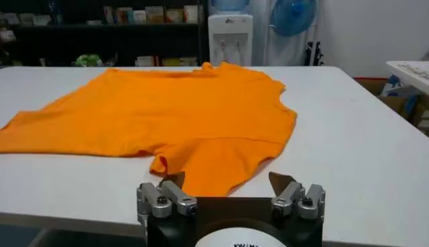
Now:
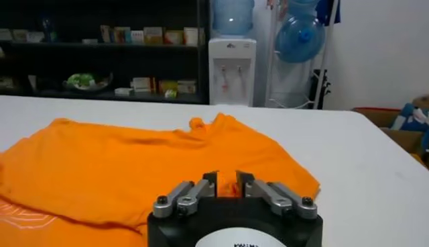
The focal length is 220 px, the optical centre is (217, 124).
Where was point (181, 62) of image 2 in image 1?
[182, 40]
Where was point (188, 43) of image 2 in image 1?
[188, 21]
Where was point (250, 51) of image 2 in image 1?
[247, 25]
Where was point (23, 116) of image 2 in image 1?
[62, 79]
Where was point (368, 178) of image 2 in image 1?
[331, 102]
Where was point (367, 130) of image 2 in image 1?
[339, 77]
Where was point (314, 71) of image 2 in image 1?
[308, 44]
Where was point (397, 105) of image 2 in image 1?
[384, 75]
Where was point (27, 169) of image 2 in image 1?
[85, 106]
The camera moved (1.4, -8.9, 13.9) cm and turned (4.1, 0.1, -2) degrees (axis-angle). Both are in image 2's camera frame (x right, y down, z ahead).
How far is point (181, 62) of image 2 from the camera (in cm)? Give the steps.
Match in image 1: (182, 40)
Lens distortion: small
Corrected for the turn = (182, 40) rotated by (-4.1, -0.1, 2) degrees = (185, 56)
Shift in y = 56 − 62 = -6 px, too small to triangulate
Depth by eye ≈ 180.6 cm
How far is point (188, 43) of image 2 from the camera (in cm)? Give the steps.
Match in image 1: (188, 21)
Lens distortion: small
Corrected for the turn = (188, 21) rotated by (-4.1, -0.1, 2) degrees = (192, 39)
Shift in x = 192 − 188 = 4 px, too small to triangulate
Depth by eye ≈ 151.6 cm
